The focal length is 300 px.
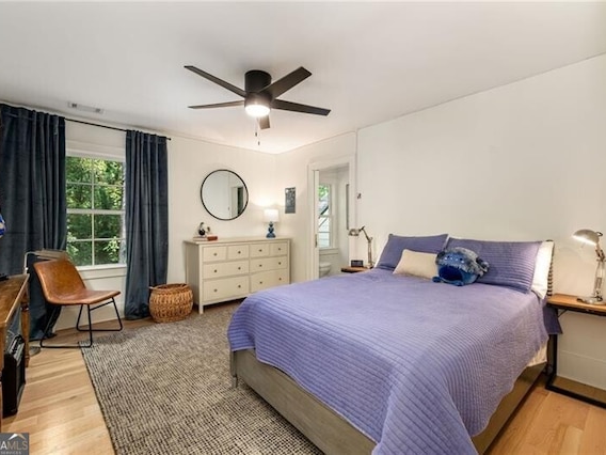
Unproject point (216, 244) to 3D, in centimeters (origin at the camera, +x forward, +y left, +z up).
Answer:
(388, 113, -21)

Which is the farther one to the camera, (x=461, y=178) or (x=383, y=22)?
(x=461, y=178)

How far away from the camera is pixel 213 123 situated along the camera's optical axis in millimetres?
3547

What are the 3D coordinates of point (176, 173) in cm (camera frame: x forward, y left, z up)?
(403, 171, 73)

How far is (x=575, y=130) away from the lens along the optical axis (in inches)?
88.0

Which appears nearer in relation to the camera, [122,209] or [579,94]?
[579,94]

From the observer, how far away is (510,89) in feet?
8.34

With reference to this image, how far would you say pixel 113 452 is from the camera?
1531mm

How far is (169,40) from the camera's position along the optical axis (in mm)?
1943

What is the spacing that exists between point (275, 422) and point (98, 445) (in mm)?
938

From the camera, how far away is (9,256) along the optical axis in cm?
285

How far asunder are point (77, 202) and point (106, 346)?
5.62 ft

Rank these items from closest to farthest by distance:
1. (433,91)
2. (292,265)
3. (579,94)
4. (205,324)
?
(579,94)
(433,91)
(205,324)
(292,265)

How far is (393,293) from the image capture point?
203cm

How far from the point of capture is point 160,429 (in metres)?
1.69

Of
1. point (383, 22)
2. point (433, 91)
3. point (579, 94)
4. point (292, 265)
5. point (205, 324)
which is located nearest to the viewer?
point (383, 22)

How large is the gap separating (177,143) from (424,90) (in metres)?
3.10

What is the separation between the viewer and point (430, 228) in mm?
3096

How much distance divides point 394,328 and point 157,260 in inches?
130

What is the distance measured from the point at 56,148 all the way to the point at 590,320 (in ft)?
16.6

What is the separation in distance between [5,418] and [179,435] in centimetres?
111

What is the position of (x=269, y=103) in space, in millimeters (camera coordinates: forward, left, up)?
(2265, 254, 946)

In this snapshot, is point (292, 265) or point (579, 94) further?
point (292, 265)
